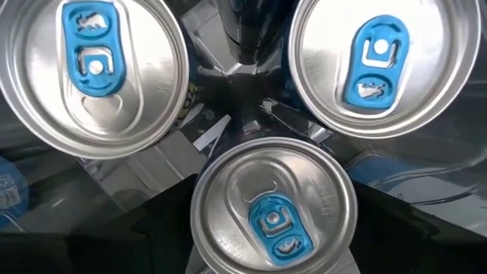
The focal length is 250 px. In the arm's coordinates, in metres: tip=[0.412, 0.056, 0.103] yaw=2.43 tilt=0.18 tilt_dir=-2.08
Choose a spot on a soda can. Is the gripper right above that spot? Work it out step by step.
Soda can: pixel (272, 206)
Spot straight below the gripper: (268, 180)
Gap right in the picture ≈ -0.001 m
Gap up in the picture ≈ 0.004 m
Picture right, in the arm's axes = (cos(yaw), sin(yaw)) = (cos(2.43), sin(2.43)) = (-0.757, 0.653)
Picture up, in the arm's axes = (-sin(yaw), cos(yaw)) = (-0.653, -0.757)
Move = gap right · picture right + gap up · picture up = -0.001 · (-0.757, 0.653) + 0.004 · (-0.653, -0.757) = (-0.002, -0.004) m
Target = tip + move = (0.412, 0.056) + (-0.002, -0.004) = (0.410, 0.052) m
Length of the move = √((-0.002)² + (-0.004)²) = 0.004 m
Lined up (within 0.02 m)? 0.004 < 0.02, so yes
